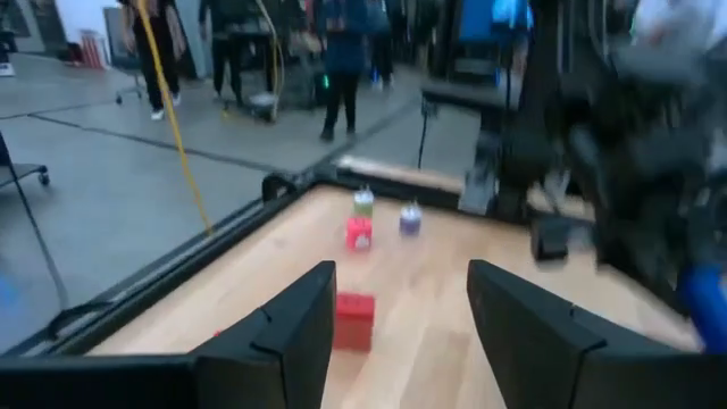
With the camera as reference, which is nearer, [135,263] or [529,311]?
[529,311]

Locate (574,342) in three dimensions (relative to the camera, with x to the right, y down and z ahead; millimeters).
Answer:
(34, 22, 61)

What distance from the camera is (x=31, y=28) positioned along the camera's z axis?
5110 mm

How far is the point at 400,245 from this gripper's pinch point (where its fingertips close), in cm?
46.0

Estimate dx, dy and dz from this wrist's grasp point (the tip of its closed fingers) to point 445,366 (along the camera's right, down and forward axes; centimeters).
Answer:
(7.0, 14.0, 26.0)

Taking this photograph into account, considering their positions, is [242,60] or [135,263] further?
[242,60]

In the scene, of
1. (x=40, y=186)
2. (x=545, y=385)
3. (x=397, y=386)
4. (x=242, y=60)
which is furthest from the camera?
(x=242, y=60)

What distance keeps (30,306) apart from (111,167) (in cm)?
173.6

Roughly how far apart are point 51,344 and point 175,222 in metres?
2.113

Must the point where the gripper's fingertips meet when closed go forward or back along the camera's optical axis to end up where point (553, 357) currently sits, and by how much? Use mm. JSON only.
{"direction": "back", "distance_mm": 44}

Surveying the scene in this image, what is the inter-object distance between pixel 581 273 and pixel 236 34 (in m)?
4.807

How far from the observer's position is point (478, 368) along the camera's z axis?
1.210 feet

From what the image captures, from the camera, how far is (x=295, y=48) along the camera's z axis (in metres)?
4.597

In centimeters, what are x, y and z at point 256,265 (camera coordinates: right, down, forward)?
(-15.1, 7.8, 50.3)

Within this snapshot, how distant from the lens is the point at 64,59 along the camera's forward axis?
5376 millimetres

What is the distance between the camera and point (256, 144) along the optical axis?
3652 millimetres

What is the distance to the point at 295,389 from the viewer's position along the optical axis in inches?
2.63

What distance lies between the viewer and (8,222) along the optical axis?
84.83 inches

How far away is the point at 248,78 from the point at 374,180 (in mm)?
4546

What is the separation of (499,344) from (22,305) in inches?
84.64

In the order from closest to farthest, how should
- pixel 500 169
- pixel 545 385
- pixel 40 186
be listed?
pixel 545 385 → pixel 500 169 → pixel 40 186

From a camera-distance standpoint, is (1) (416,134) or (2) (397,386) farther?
(1) (416,134)

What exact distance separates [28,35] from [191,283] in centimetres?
696.4

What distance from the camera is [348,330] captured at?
0.366m

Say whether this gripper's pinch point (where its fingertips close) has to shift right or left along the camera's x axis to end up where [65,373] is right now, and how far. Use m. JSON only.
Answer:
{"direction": "left", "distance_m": 0.039}

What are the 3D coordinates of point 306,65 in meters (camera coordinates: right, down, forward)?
(-0.775, -1.829, 4.699)

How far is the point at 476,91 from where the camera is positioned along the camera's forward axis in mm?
1038
